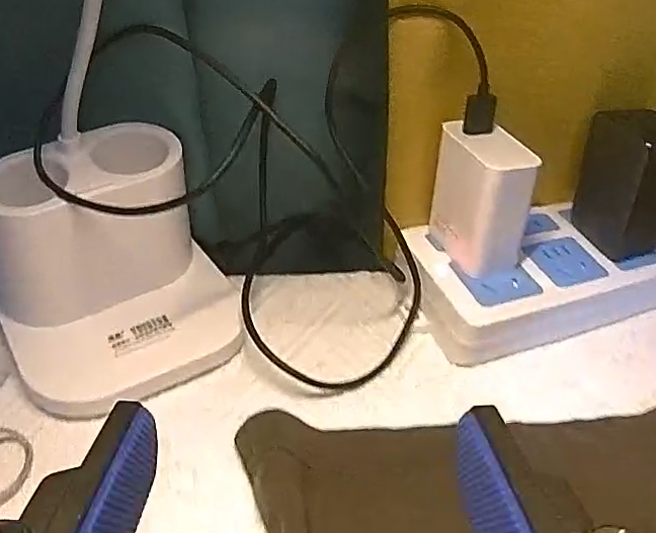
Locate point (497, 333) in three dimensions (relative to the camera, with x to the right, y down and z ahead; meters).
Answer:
(0.071, 0.028, 0.253)

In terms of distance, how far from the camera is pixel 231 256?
0.982 feet

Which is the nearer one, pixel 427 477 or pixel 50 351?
pixel 427 477

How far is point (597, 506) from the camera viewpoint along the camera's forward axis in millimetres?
182

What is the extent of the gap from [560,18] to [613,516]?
0.641 feet

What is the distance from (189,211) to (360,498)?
0.16 metres

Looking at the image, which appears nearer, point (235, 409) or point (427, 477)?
point (427, 477)

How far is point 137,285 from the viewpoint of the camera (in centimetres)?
25.8

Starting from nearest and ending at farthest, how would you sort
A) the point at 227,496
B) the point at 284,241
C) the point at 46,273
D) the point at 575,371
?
1. the point at 227,496
2. the point at 46,273
3. the point at 575,371
4. the point at 284,241

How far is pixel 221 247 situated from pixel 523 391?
0.16m

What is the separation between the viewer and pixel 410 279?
29.1 centimetres

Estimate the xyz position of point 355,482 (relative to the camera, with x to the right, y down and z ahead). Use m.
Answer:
(0.010, 0.075, 0.206)

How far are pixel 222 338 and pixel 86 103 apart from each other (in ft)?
0.37

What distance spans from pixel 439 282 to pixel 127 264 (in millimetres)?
132

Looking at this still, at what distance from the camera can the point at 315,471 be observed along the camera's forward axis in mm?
209

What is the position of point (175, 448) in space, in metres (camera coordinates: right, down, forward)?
(-0.056, 0.068, 0.218)

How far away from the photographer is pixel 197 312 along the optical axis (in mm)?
261

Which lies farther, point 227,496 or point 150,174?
point 150,174

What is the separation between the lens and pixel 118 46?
219 millimetres

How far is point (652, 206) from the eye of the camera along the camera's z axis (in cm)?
26.5

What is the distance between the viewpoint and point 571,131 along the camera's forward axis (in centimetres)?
27.7

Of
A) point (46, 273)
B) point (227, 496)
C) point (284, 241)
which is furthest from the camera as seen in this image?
point (284, 241)

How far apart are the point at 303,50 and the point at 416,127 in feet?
0.20
